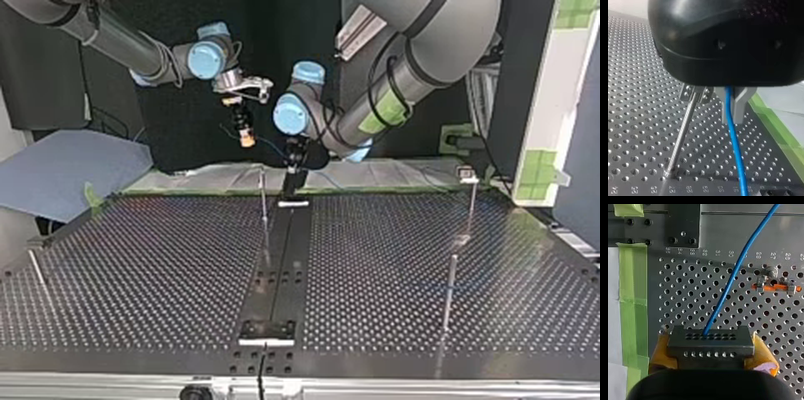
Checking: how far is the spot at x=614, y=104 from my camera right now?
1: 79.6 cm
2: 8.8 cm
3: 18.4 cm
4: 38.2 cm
4
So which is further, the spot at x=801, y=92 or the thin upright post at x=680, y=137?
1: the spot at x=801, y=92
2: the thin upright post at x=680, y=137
1
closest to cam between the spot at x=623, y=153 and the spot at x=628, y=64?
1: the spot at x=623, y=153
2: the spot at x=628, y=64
1
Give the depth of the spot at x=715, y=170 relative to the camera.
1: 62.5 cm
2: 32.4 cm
2
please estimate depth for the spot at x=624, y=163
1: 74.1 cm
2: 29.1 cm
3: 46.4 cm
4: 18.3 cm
2
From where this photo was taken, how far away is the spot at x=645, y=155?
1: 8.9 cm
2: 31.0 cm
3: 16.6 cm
2
